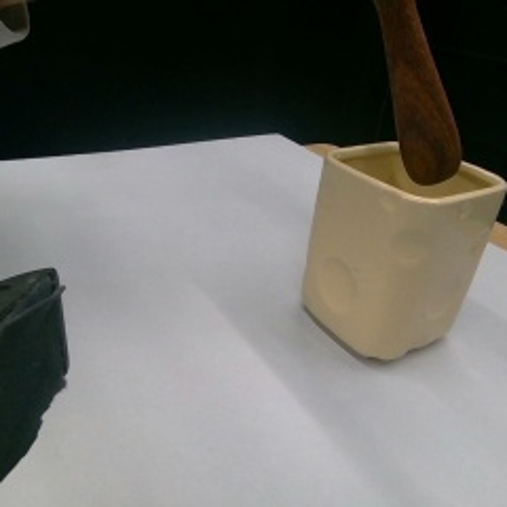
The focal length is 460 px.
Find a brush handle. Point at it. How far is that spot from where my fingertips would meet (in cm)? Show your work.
Where the fingertips would meet: pixel (282, 280), depth ≈ 11.2 cm
Brush handle: pixel (423, 113), depth ≈ 23.7 cm
Forward = object depth - fingertip depth = 23.7 - 11.2 = 12.5 cm
Right of the fingertips ≈ 8.3 cm
Down from the fingertips ≈ -7.9 cm
Straight-line distance = sqrt(forward^2 + right^2 + down^2) = sqrt(12.5^2 + 8.3^2 + (-7.9)^2) = 17.0 cm
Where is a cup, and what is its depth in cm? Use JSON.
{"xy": [400, 231], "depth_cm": 22.9}
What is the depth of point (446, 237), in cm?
23.3
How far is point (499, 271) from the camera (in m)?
0.390
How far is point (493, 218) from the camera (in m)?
0.252
